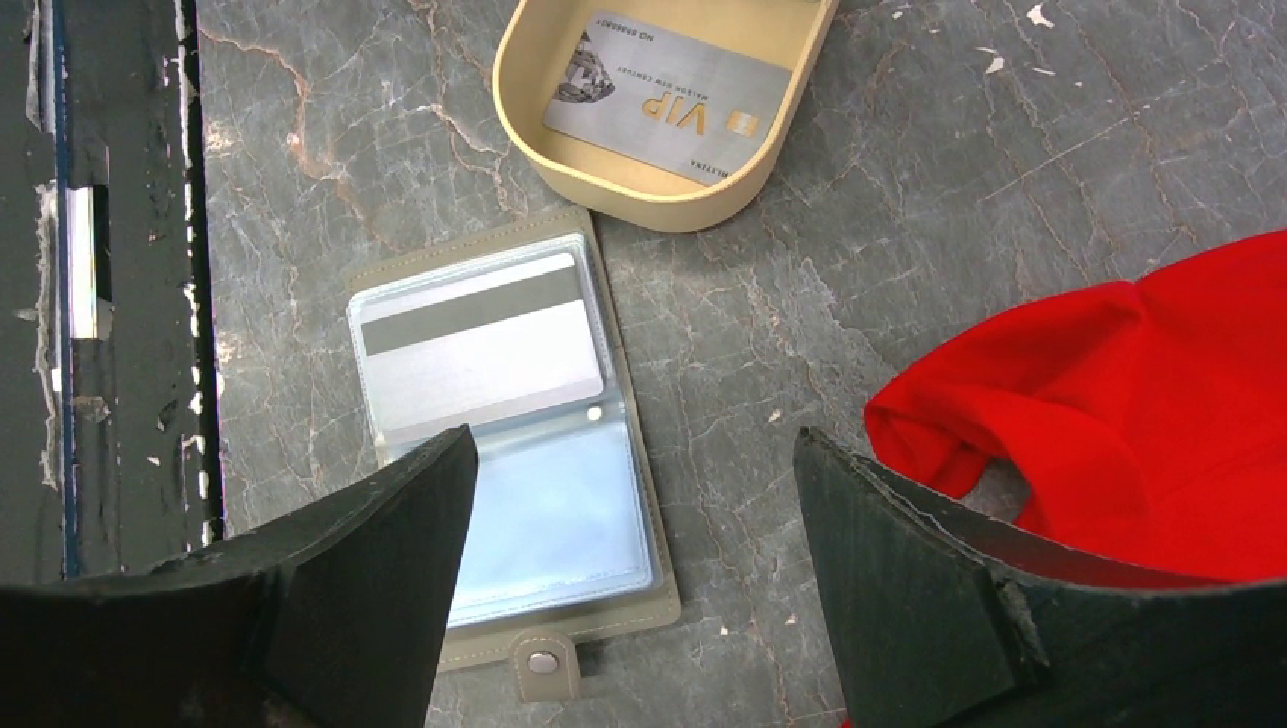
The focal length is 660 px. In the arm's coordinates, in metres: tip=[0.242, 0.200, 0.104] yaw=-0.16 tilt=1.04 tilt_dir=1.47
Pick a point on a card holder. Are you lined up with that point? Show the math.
Card holder: pixel (480, 314)
Going straight down, the gripper lands at: (661, 448)
Offset right in the picture ≈ -0.067 m
Offset up in the picture ≈ 0.049 m
Picture right, in the arm's axes = (cos(yaw), sin(yaw)) = (cos(-0.16), sin(-0.16)) = (0.987, -0.159)
Picture up, in the arm's axes = (-sin(yaw), cos(yaw)) = (0.159, 0.987)
Move = offset right × picture right + offset up × picture up = -0.067 × (0.987, -0.159) + 0.049 × (0.159, 0.987) = (-0.058, 0.059) m
New position = tip + move = (0.242, 0.200) + (-0.058, 0.059) = (0.184, 0.259) m
Length of the move = √((-0.058)² + 0.059²) = 0.083 m
Lined up (within 0.02 m)? 0.083 ≥ 0.02, so no
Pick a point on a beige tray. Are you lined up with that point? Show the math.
Beige tray: pixel (774, 37)
Going straight down, the gripper lands at: (661, 448)
Offset right in the picture ≈ 0.045 m
Offset up in the picture ≈ 0.158 m
Picture right, in the arm's axes = (cos(yaw), sin(yaw)) = (cos(-0.16), sin(-0.16)) = (0.987, -0.159)
Picture up, in the arm's axes = (-sin(yaw), cos(yaw)) = (0.159, 0.987)
Move = offset right × picture right + offset up × picture up = 0.045 × (0.987, -0.159) + 0.158 × (0.159, 0.987) = (0.070, 0.149) m
New position = tip + move = (0.242, 0.200) + (0.070, 0.149) = (0.312, 0.349) m
Length of the move = √(0.070² + 0.149²) = 0.165 m
Lined up (within 0.02 m)? 0.165 ≥ 0.02, so no
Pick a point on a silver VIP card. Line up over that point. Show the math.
Silver VIP card: pixel (668, 99)
Going straight down, the gripper lands at: (661, 448)
Offset right in the picture ≈ 0.003 m
Offset up in the picture ≈ 0.135 m
Picture right, in the arm's axes = (cos(yaw), sin(yaw)) = (cos(-0.16), sin(-0.16)) = (0.987, -0.159)
Picture up, in the arm's axes = (-sin(yaw), cos(yaw)) = (0.159, 0.987)
Move = offset right × picture right + offset up × picture up = 0.003 × (0.987, -0.159) + 0.135 × (0.159, 0.987) = (0.024, 0.133) m
New position = tip + move = (0.242, 0.200) + (0.024, 0.133) = (0.266, 0.333) m
Length of the move = √(0.024² + 0.133²) = 0.135 m
Already lined up (within 0.02 m)? 0.135 ≥ 0.02, so no
